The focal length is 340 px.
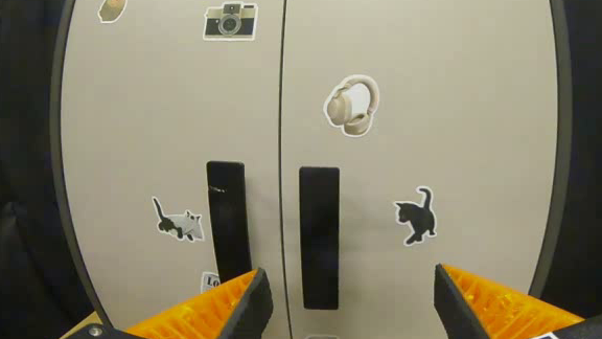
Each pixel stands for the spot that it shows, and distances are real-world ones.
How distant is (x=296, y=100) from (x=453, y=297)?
231 millimetres

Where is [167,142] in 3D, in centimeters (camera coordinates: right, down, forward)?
(-14.2, -2.7, 33.5)

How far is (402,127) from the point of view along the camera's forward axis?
0.907 feet

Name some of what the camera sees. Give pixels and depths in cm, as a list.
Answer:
- beige shoe cabinet (303, 78): 29.3 cm
- dark vertical handle (319, 238): 30.0 cm

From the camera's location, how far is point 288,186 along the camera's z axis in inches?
12.39

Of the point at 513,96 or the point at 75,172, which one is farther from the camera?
the point at 75,172

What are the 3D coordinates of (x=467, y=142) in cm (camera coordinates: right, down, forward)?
(14.7, -2.3, 27.0)

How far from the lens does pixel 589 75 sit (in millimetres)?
719

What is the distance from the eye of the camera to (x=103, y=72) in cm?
32.8

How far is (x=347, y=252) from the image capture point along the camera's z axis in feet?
1.017

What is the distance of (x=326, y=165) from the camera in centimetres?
30.0

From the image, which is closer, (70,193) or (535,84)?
(535,84)

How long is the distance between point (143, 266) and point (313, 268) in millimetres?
227

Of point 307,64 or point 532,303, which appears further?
point 307,64

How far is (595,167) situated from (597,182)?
0.054m

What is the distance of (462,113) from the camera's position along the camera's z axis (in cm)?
26.5

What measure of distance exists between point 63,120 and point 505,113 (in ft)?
1.648

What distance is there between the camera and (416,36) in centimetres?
26.0
